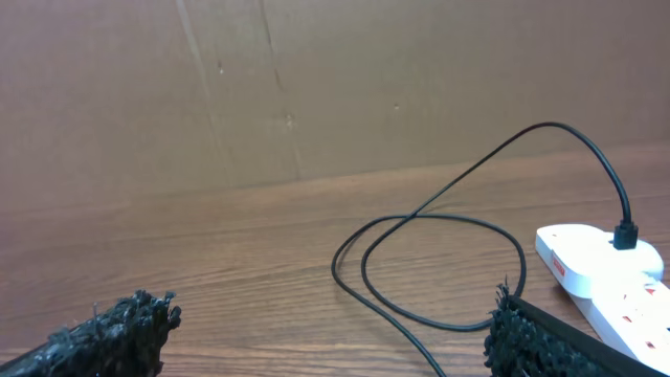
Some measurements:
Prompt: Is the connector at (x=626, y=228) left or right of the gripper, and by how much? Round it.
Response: Probably 0.23 m to the right.

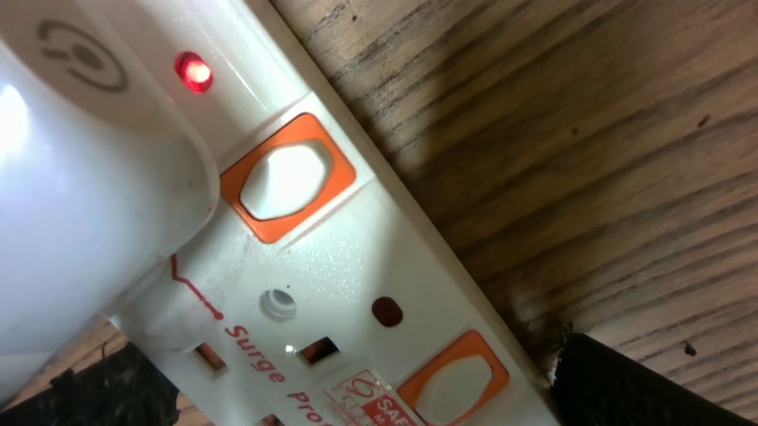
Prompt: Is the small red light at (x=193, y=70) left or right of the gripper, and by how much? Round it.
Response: Probably 0.03 m to the left.

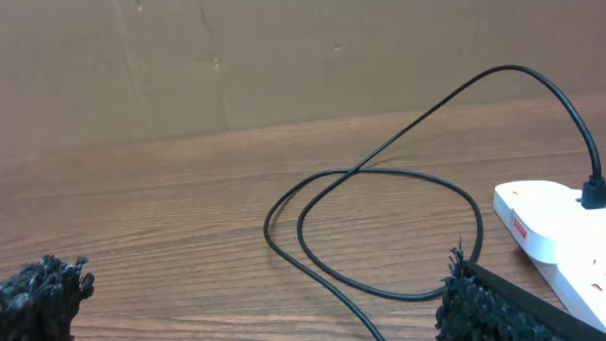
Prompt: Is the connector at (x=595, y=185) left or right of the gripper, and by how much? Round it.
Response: Probably 0.23 m to the right.

